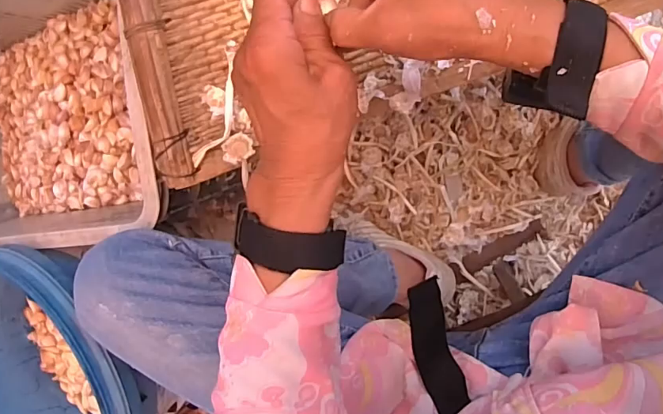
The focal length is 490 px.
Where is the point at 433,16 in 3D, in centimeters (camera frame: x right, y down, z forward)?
(4.8, -9.1, 21.7)

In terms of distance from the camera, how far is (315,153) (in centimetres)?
25.5

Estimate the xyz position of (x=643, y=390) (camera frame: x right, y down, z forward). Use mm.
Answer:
(158, 99, 201)

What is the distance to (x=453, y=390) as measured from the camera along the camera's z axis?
0.327 m

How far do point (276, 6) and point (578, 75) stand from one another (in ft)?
0.520

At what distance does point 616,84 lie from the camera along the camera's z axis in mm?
199

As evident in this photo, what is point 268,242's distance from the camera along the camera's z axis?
0.267 metres

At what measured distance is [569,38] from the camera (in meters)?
0.200

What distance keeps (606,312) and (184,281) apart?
345 mm

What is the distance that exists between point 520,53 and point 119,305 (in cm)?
36.6

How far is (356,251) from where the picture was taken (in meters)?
0.572

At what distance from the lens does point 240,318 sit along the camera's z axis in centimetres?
27.4

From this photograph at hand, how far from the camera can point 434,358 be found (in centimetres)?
36.0

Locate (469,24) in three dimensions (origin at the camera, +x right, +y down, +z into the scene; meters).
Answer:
(0.066, -0.087, 0.214)

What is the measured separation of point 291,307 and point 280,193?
6.4cm

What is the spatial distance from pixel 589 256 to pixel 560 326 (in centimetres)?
8.0

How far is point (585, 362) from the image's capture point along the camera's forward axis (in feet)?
0.942
